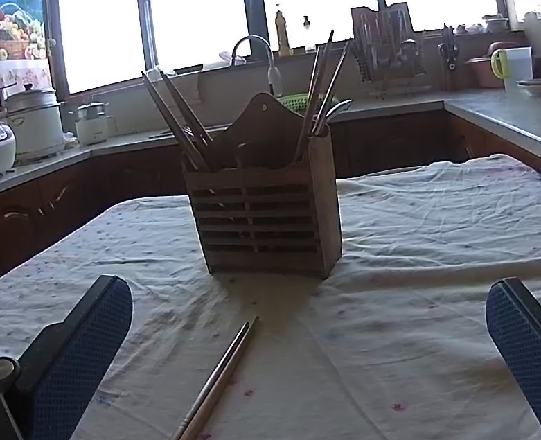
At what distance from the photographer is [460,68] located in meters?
1.61

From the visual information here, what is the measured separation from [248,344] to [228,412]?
0.260ft

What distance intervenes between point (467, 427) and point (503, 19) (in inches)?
82.27

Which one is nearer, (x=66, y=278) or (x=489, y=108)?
(x=66, y=278)

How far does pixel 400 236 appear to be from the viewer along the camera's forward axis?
470 millimetres

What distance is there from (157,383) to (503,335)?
0.26 metres

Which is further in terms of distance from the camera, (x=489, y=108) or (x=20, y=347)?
(x=489, y=108)

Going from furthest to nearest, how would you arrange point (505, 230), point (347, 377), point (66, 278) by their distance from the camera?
1. point (66, 278)
2. point (505, 230)
3. point (347, 377)

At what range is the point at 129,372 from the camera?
1.007ft

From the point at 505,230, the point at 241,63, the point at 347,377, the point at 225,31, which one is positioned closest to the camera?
the point at 347,377

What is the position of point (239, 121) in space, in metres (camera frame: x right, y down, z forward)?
(-0.036, -0.109, 0.469)

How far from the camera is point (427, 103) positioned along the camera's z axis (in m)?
1.34

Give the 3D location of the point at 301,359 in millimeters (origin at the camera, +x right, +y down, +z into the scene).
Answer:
(21, 102, 299)

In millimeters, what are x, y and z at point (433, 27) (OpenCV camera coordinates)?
(806, -941, 1852)

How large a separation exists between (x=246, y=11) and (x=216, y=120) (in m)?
0.62

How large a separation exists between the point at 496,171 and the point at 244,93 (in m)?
1.54

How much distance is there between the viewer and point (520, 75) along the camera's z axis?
1205mm

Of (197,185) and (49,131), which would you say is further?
(49,131)

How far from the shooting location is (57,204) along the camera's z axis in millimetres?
1472

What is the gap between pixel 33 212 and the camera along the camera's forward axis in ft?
4.42

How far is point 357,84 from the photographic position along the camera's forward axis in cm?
180.9

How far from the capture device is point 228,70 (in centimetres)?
197.4

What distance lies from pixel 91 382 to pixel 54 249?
0.62m
